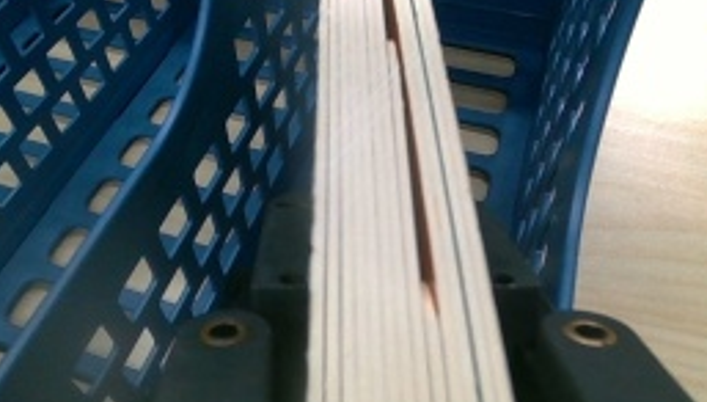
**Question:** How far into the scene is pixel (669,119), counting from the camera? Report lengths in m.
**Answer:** 0.253 metres

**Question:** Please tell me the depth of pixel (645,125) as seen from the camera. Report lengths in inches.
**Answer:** 9.9 inches

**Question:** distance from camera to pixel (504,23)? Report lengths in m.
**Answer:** 0.278 metres

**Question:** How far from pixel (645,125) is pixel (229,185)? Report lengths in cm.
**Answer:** 17.2 centimetres

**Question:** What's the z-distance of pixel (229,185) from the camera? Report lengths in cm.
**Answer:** 19.0 centimetres

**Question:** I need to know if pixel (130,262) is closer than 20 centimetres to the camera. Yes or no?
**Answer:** yes

